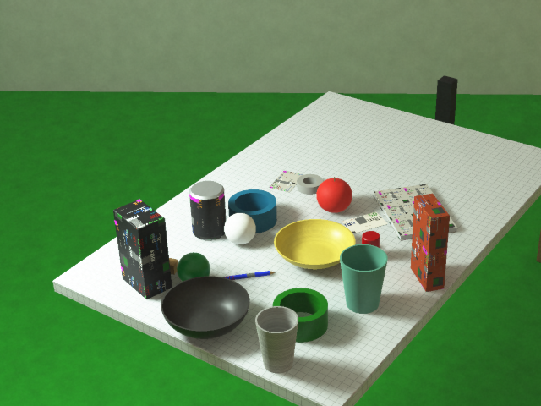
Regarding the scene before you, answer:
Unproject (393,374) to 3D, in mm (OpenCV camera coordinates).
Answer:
(388, 540, 3109)

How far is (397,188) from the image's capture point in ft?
7.348

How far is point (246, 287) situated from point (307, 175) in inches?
16.63

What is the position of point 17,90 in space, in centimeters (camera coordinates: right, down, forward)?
(-128.0, -56.6, 497.7)

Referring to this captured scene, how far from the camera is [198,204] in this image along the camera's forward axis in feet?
6.744

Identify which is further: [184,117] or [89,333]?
[184,117]

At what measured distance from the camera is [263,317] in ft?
5.699

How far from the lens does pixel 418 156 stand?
7.822ft

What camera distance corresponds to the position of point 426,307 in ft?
6.193

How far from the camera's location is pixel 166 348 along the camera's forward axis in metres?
3.250

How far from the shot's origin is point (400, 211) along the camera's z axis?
215.5 cm

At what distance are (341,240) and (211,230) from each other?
0.274 m

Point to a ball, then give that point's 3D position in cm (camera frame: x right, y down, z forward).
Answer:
[193, 266], at (-15.1, 12.5, 192.8)

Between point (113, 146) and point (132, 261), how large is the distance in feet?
8.484

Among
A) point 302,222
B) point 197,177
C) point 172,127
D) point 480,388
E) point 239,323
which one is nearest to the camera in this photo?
point 239,323

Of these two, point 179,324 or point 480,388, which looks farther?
point 480,388

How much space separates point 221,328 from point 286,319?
12.2 centimetres

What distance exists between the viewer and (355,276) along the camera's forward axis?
182.0cm
